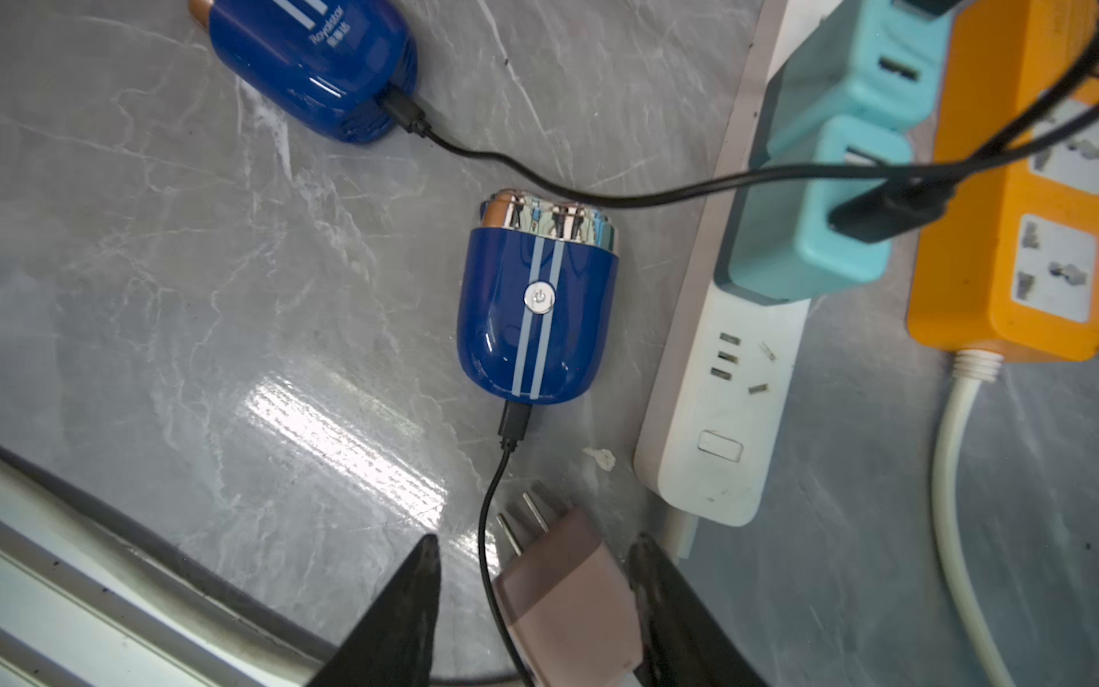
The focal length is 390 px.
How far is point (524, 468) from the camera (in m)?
0.16
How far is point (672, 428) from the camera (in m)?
0.14
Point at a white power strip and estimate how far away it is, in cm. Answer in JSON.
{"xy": [730, 351], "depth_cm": 14.4}
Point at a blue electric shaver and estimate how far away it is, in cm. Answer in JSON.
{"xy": [540, 256], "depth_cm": 13.1}
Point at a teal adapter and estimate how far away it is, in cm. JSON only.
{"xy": [864, 70], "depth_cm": 10.2}
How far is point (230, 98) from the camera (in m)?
0.16
